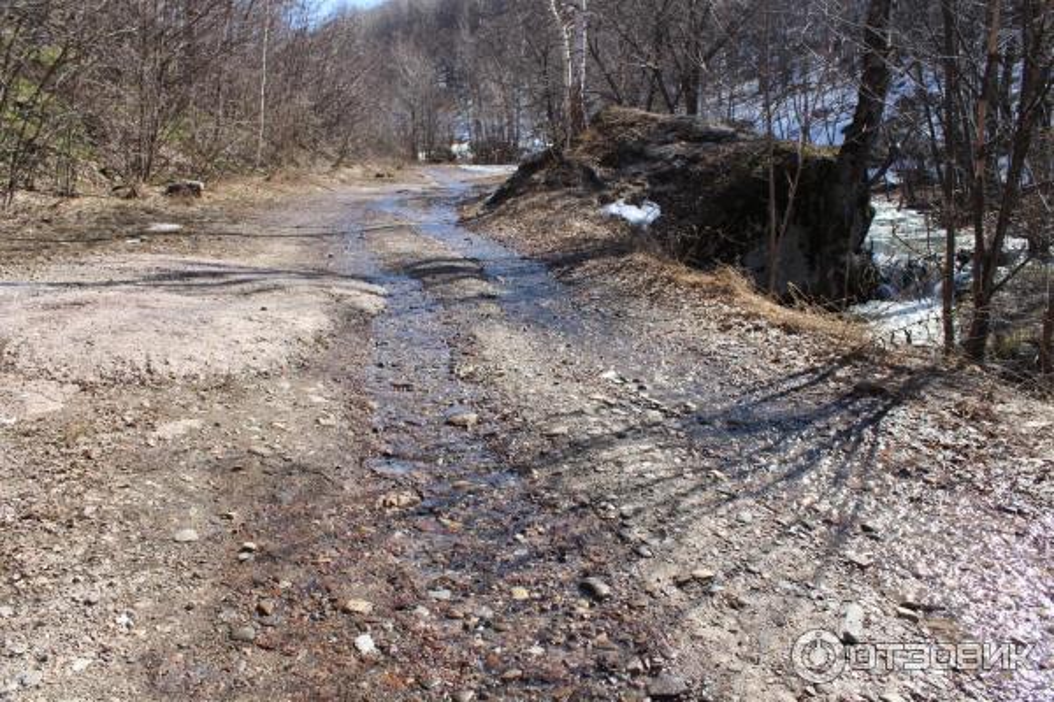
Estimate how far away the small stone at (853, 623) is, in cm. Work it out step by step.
Edges: (854, 602), (849, 644)
Real size ≈ 15.4 cm
Size in the image = √((854 - 849)² + (644 - 602)²) = 42 px
Focal length ≈ 770 px
Depth = focal length × real size / size in the image = 770 × 15.4 / 42 = 282.3 cm
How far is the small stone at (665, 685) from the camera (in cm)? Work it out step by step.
Edges: (646, 687), (688, 683)
Real size ≈ 13.6 cm
Size in the image = √((688 - 646)² + (687 - 683)²) = 42 px
Depth = focal length × real size / size in the image = 770 × 13.6 / 42 = 249.3 cm
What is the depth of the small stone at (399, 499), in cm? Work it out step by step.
Edges: (378, 500), (420, 499)
Real size ≈ 19.9 cm
Size in the image = √((420 - 378)² + (500 - 499)²) = 42 px
Depth = focal length × real size / size in the image = 770 × 19.9 / 42 = 364.8 cm
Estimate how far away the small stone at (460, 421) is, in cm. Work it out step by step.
Edges: (446, 420), (478, 420)
Real size ≈ 19.4 cm
Size in the image = 478 - 446 = 32 px
Depth = focal length × real size / size in the image = 770 × 19.4 / 32 = 466.8 cm
